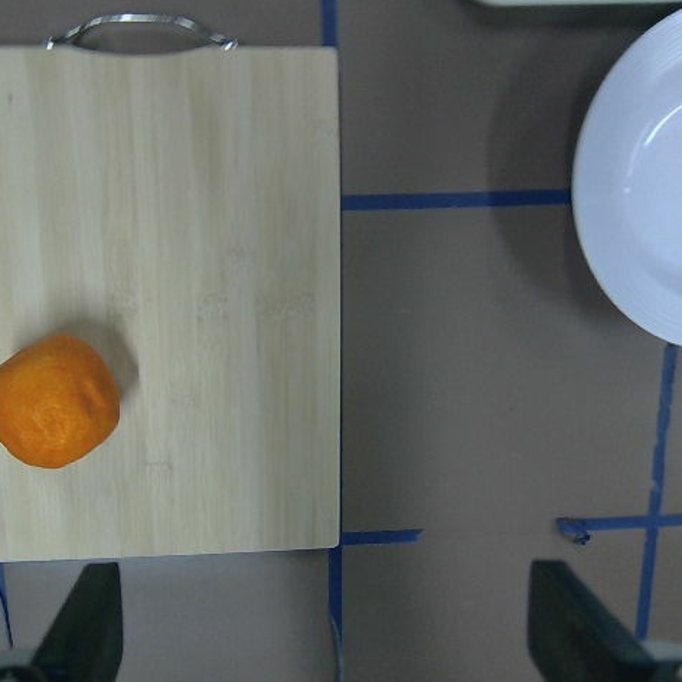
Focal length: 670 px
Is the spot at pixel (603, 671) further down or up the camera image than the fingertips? In the camera image, the spot at pixel (603, 671) appears further down.
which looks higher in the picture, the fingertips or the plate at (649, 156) In the picture, the plate at (649, 156) appears higher than the fingertips.
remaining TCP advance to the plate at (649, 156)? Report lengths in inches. The plate at (649, 156) is 9.6 inches ahead.
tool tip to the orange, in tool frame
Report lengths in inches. The move is 4.8 inches to the left, 0.3 inches up and 6.9 inches forward.
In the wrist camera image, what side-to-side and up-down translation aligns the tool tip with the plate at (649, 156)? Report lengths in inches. Needs 8.1 inches to the right and 5.4 inches up to point at the plate at (649, 156).
